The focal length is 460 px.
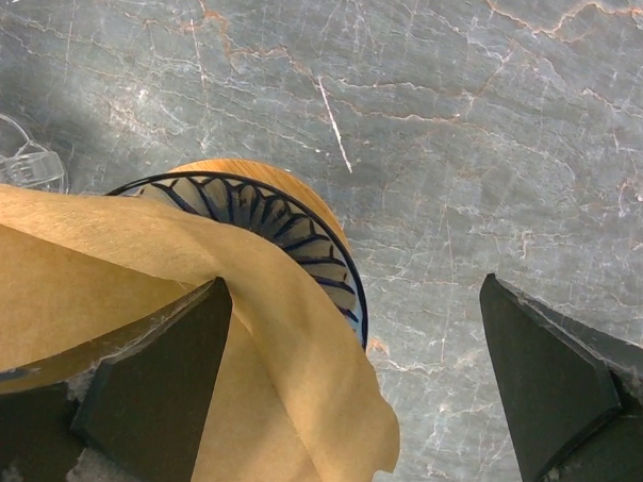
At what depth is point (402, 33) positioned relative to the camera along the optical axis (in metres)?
0.312

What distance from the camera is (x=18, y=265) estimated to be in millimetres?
131

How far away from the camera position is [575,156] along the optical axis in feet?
1.095

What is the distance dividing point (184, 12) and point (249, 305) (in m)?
0.242

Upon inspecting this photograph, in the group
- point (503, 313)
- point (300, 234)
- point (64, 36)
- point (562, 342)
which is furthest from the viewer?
point (64, 36)

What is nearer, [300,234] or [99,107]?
[300,234]

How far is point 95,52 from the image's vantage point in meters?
0.306

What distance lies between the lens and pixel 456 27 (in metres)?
0.312

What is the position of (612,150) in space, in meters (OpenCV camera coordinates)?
(0.224, -0.070, 0.334)

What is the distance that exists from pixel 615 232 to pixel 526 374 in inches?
12.06

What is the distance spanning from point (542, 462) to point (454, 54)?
0.940ft

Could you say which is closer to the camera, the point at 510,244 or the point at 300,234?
the point at 300,234

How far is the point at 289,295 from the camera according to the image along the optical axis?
0.469 ft

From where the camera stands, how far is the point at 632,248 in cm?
35.1

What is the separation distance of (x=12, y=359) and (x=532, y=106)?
0.335 metres

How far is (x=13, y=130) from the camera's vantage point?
31.1 centimetres

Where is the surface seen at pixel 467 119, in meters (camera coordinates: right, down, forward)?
(0.107, -0.088, 0.325)

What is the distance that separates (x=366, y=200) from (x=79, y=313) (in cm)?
22.9

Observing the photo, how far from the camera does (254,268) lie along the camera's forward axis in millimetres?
140

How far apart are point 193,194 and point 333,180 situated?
19.4cm

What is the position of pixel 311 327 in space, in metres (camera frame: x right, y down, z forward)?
(-0.003, 0.027, 0.145)

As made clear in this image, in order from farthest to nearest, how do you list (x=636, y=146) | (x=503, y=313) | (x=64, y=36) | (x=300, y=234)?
(x=636, y=146) > (x=64, y=36) > (x=300, y=234) > (x=503, y=313)
